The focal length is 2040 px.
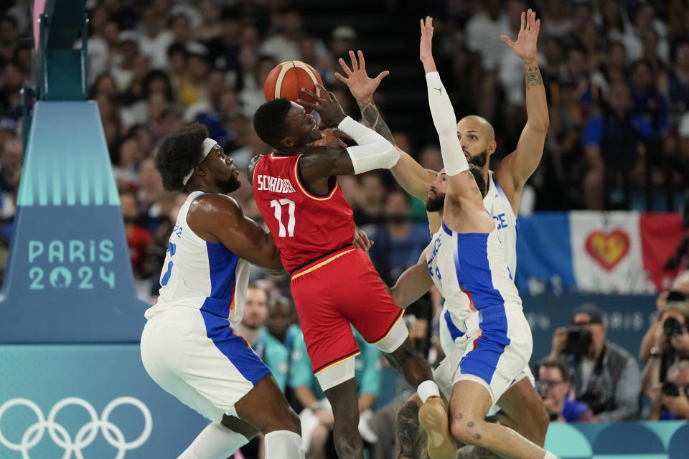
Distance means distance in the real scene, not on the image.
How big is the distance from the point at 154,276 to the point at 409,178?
5.97 meters

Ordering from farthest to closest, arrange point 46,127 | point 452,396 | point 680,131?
point 680,131 → point 46,127 → point 452,396

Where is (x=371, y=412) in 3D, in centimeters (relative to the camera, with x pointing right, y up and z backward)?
(24, -164, -1823)

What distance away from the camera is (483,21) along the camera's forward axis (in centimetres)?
2809

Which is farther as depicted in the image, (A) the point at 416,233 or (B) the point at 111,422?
(A) the point at 416,233

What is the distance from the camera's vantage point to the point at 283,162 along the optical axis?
11.5m

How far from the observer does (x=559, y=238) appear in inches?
859

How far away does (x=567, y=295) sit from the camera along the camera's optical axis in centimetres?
2144

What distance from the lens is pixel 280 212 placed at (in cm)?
1151

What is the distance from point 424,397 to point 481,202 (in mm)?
1291

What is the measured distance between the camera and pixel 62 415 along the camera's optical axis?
1322 centimetres

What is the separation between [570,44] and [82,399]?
15.8 metres

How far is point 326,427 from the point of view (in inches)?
691

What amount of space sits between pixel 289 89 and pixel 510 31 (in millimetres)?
15912

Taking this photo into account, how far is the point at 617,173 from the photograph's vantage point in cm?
2453

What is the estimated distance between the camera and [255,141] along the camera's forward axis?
935 inches

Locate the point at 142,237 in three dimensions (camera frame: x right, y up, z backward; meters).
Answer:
(-2.02, -0.08, -20.45)

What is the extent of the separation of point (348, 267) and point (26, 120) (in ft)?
17.8

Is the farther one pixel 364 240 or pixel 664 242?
pixel 664 242

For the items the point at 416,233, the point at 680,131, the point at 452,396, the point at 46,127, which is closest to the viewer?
the point at 452,396

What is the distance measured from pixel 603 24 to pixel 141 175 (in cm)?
898

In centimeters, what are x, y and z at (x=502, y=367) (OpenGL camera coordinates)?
(91, -79, -1176)

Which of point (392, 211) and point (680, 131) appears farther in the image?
point (680, 131)
